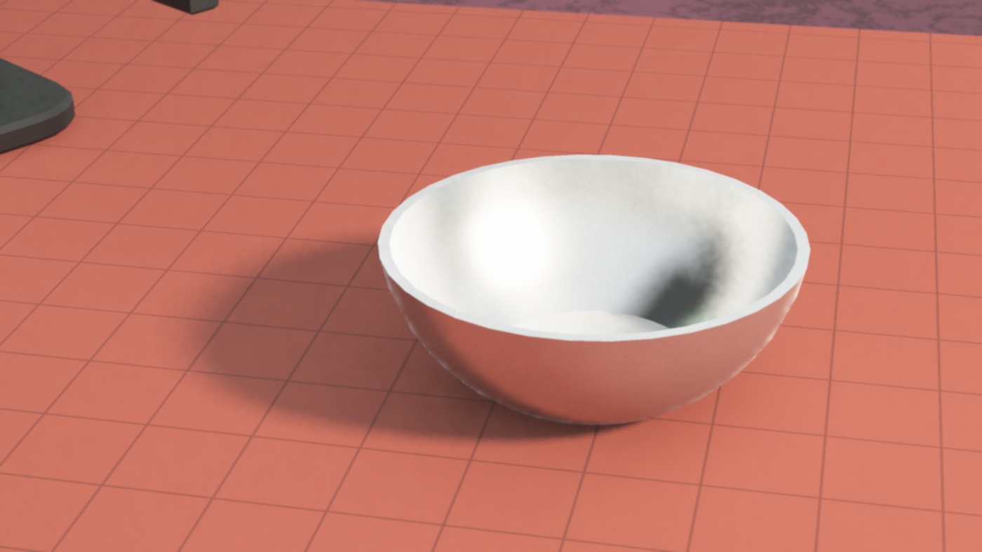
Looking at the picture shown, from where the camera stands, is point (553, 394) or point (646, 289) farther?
point (646, 289)

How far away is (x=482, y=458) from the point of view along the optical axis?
420 millimetres

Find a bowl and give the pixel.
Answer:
(593, 279)

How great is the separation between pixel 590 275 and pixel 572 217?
0.017 metres

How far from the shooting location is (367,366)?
46.2 cm

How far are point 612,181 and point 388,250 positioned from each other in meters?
0.081

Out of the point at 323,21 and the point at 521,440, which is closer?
the point at 521,440

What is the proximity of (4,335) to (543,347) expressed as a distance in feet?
0.557

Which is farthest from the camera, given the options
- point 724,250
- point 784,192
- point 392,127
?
point 392,127

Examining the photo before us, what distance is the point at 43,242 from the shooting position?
0.533 m

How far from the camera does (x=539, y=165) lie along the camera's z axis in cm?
48.2

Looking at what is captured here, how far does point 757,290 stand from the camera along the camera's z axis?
45.1cm

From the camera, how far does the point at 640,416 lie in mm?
418

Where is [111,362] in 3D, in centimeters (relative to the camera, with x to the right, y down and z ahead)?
(-10.2, 2.3, 46.5)

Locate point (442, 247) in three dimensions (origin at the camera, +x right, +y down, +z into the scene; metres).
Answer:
(-0.013, -0.008, 0.467)

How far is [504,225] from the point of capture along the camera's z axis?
48.0cm

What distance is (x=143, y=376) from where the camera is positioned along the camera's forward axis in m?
0.458

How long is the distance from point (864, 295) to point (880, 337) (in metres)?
0.025
